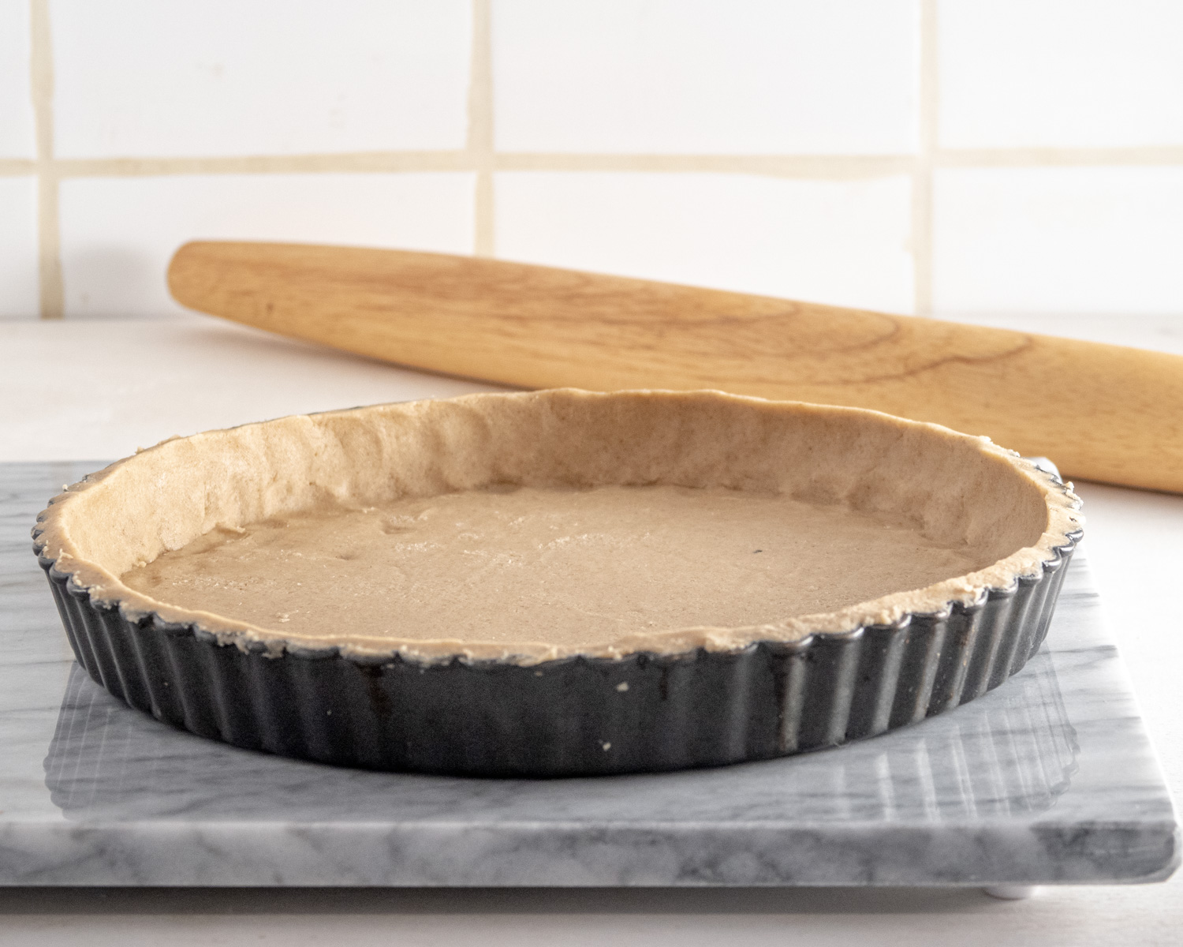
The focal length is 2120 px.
For the tart pan at column 560, row 691 versus the raw tart dough at column 557, row 525, closer to the camera is the tart pan.
Along the camera's viewing axis, the spot at pixel column 602, row 424 is sixty-four centimetres out.
The spot at pixel column 431, row 768 has a depth from the camera of forty-six centimetres.
